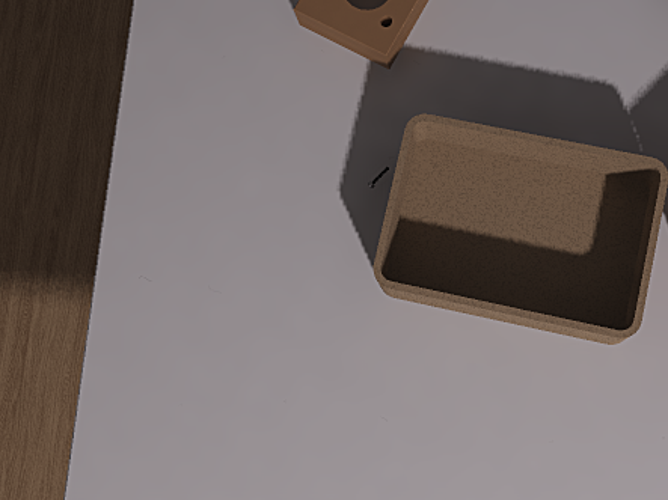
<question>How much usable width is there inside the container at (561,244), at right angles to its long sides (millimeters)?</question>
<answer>approximately 124 millimetres</answer>
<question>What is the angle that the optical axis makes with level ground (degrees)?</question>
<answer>approximately 78°</answer>
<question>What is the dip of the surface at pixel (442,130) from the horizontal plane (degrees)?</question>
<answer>approximately 89°</answer>
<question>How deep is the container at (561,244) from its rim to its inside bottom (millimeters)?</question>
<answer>approximately 51 millimetres</answer>
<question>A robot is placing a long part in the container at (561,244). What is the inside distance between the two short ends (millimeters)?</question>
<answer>approximately 185 millimetres</answer>
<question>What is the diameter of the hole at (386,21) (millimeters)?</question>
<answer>approximately 9 millimetres</answer>
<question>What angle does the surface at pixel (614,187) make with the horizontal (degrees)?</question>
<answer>approximately 0°</answer>
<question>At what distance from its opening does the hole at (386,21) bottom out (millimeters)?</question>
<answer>approximately 16 millimetres</answer>
